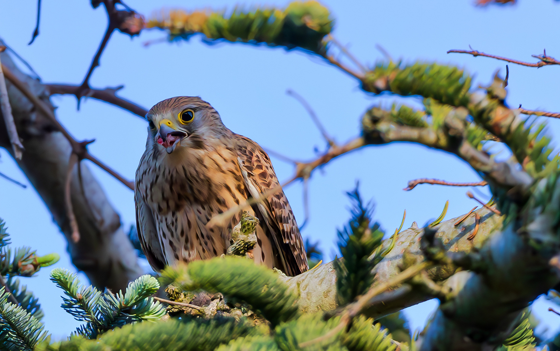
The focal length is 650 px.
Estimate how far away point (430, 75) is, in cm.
64.4
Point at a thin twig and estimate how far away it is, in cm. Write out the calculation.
Position in the image: (298, 174)
Edge pixels: (206, 227), (363, 138)
Size in pixels = sqrt((363 - 206)^2 + (227 - 138)^2) = 180 px
True size ≈ 18.0 cm
Distance = focal length * true size / size in pixels = 650 * 18.0 / 180 = 65.0 cm
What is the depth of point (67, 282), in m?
0.971
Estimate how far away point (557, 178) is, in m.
0.582
